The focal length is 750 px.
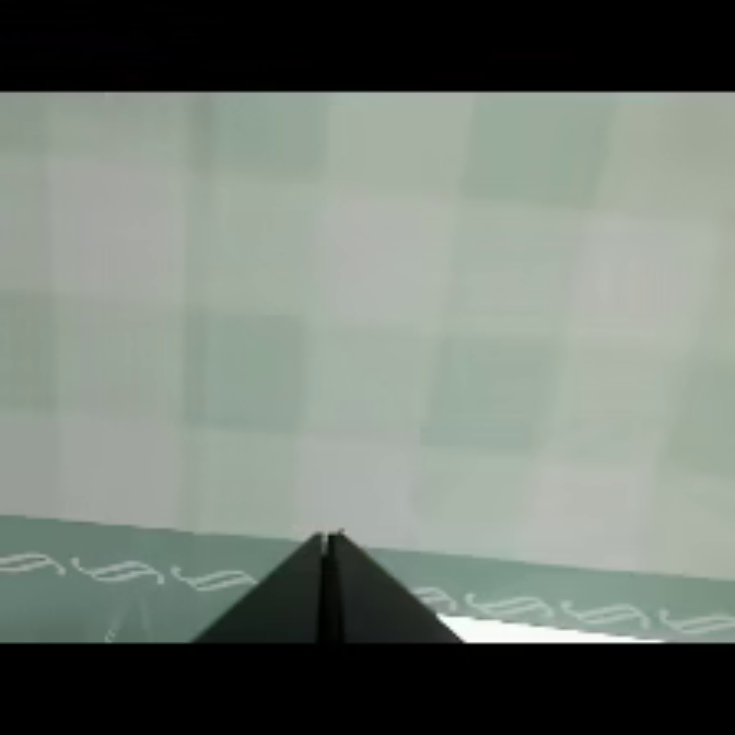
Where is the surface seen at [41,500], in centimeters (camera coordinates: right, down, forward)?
(-10.1, 3.3, 27.3)

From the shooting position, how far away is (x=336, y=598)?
0.554 feet

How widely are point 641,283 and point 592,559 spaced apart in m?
0.105

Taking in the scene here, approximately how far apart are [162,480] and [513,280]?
13.9 cm

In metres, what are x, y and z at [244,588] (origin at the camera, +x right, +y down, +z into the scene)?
(-0.028, 0.068, 0.284)

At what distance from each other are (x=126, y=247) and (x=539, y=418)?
0.150 m

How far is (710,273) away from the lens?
0.793 ft

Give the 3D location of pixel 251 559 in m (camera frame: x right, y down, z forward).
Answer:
(-0.025, 0.057, 0.281)

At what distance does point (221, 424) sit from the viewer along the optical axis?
10.21 inches

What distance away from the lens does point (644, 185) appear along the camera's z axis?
0.756 ft

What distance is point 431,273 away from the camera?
24.2cm

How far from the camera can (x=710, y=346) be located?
250mm

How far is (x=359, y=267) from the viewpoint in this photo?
9.48 inches

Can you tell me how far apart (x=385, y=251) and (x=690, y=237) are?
96 millimetres

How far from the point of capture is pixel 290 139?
22.6cm

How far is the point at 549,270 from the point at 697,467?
0.092 meters

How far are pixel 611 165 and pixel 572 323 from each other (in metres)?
0.050

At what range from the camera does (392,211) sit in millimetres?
234
